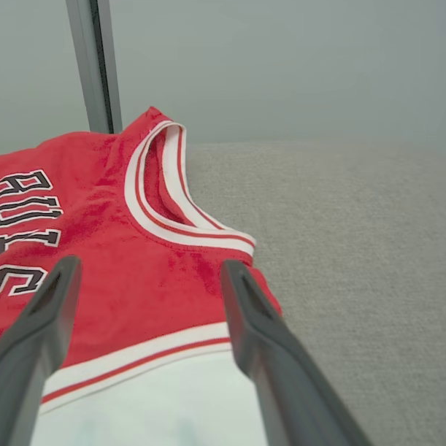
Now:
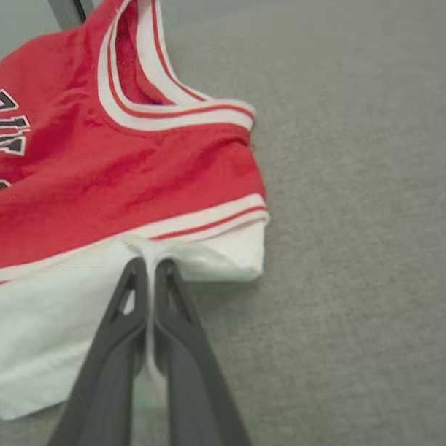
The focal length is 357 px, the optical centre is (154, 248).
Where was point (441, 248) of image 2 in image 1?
[373, 392]
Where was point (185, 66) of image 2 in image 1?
[196, 186]
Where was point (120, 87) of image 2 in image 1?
[144, 194]
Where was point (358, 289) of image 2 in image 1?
hidden
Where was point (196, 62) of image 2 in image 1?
[206, 185]
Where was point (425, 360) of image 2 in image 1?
out of view
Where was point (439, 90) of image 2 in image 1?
[387, 260]
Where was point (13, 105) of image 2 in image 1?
[48, 186]
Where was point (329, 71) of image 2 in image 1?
[309, 223]
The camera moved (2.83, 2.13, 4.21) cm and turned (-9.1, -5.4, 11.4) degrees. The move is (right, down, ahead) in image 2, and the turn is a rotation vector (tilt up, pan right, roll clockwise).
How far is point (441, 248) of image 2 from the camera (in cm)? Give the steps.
In image 1: (373, 392)
Lens distortion: too large to triangulate
Depth by eye ~ 14.0 cm
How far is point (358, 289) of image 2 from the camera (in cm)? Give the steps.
In image 1: hidden, so can't triangulate
Depth by eye ~ 13.9 cm
